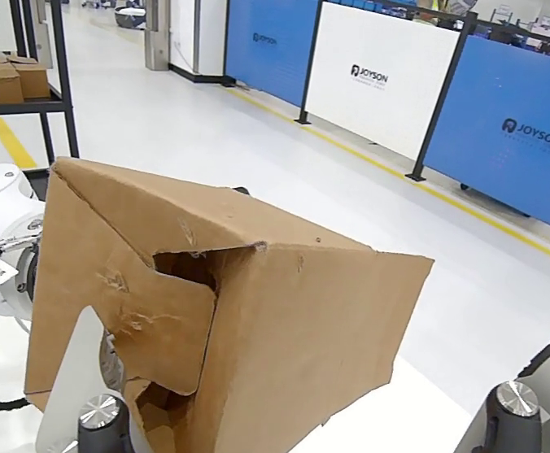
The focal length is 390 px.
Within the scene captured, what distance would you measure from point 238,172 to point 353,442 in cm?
214.7

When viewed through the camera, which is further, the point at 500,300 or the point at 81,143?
the point at 81,143

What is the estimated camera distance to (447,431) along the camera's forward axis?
1.289ft

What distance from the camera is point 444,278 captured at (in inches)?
70.11

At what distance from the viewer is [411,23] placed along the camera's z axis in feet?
8.401

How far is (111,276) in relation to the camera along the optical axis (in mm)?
130

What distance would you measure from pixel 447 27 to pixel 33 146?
246.4cm

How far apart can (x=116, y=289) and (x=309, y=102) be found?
3363mm

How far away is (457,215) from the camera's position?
2.435m

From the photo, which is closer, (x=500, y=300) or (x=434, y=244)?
(x=500, y=300)

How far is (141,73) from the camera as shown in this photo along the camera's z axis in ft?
13.440

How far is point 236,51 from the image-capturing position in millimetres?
3829

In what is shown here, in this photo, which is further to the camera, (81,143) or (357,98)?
(357,98)

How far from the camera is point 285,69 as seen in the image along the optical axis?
344.8 cm

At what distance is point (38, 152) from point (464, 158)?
2419 millimetres

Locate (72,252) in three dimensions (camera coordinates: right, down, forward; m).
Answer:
(-0.066, 0.009, 0.136)

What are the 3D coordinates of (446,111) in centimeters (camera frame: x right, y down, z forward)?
(107.0, -74.4, 254.9)

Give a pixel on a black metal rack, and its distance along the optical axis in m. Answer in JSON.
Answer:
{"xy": [57, 44], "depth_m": 1.140}
